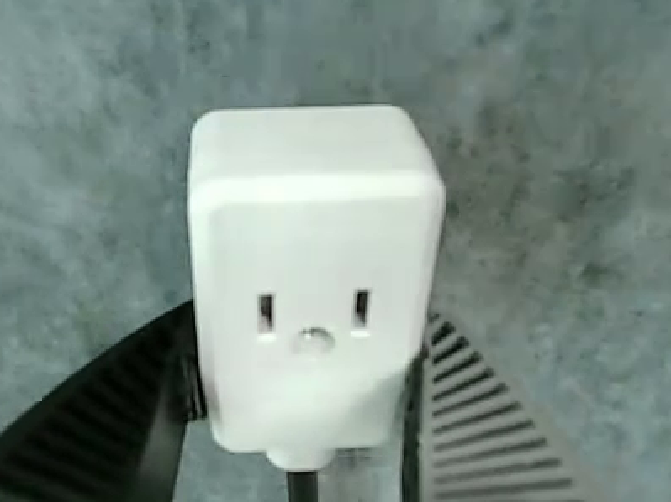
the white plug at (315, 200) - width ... 3.1 centimetres.
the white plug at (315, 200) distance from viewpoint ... 9.0 centimetres.
